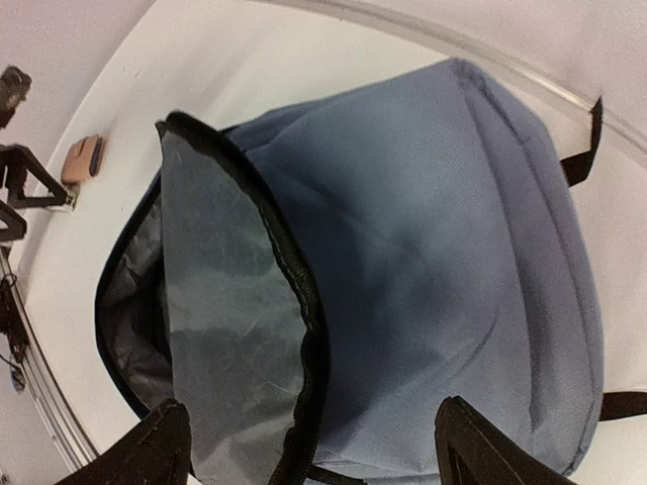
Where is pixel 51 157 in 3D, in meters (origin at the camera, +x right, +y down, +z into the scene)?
(-0.579, -0.189, 0.594)

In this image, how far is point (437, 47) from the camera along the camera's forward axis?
0.332m

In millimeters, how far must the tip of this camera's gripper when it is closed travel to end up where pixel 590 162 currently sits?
327

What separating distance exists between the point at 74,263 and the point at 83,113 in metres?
0.313

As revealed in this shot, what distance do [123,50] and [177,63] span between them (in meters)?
0.214

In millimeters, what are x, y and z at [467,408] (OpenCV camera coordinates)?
(44, 48, 86)

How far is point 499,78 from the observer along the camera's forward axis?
30.0cm

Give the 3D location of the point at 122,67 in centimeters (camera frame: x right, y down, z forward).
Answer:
(-36.9, -33.7, 53.8)

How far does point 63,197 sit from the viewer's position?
0.289m

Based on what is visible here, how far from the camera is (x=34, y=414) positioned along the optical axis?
452mm

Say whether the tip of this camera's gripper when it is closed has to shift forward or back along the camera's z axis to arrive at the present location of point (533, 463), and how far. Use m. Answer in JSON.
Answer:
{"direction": "back", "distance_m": 0.037}

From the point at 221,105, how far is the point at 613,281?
1.559 ft

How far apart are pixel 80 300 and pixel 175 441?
1.618 ft

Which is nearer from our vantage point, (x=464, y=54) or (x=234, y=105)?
(x=464, y=54)

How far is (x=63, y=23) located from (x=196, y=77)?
36.6cm

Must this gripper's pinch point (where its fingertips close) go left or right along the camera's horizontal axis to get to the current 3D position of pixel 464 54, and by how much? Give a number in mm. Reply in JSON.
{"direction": "right", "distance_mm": 161}

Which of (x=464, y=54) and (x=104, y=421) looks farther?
(x=104, y=421)

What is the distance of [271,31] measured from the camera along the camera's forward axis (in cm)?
41.4

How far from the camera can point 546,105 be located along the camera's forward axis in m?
0.277

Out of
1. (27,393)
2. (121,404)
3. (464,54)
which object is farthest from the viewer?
(27,393)

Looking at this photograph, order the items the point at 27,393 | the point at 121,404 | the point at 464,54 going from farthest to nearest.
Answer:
the point at 27,393, the point at 121,404, the point at 464,54

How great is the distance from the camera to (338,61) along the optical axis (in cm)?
36.7

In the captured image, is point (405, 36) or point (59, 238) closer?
point (405, 36)

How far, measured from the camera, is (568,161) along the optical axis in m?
0.260

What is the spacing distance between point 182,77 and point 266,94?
172mm

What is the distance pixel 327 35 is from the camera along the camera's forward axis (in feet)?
1.247

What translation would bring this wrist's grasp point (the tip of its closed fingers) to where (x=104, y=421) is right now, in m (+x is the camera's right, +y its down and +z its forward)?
(-0.309, 0.208, 0.302)
